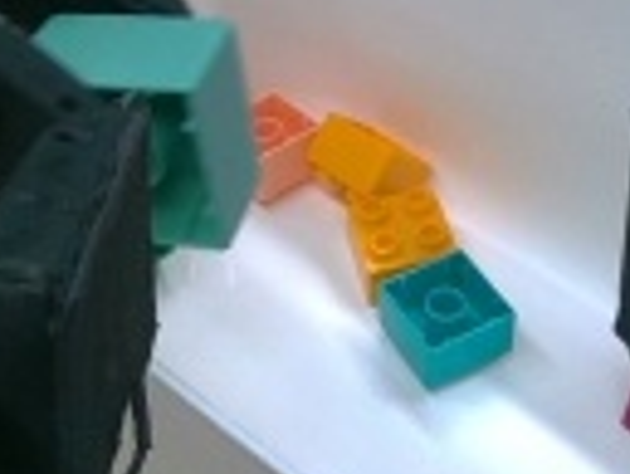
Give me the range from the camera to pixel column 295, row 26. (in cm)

About 38 cm.

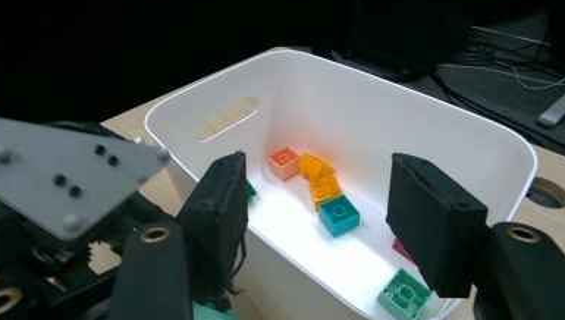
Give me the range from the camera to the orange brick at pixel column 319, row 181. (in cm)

About 36 cm.

